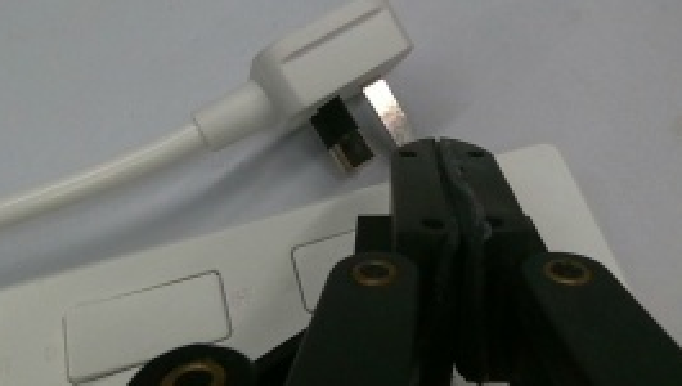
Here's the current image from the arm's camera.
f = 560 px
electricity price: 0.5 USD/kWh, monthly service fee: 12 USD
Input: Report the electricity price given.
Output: The electricity price is 0.5 USD/kWh.
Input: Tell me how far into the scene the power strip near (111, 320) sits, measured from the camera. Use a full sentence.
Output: The power strip near (111, 320) sits 10.9 cm from the camera.
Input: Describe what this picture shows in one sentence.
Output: A black robotic gripper is positioned over a white, power-strip-like object, with a white plug and its cable lying just beyond it on a pale surface.
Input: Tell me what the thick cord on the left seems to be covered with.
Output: The cord seems to be covered with smooth white plastic or rubber.
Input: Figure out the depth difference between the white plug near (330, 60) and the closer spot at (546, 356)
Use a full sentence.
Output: The white plug near (330, 60) is farther from the camera than the spot at (546, 356) by 5.8 cm.
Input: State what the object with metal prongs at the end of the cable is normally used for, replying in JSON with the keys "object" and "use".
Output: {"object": "plug", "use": "connecting a device to an electrical outlet"}
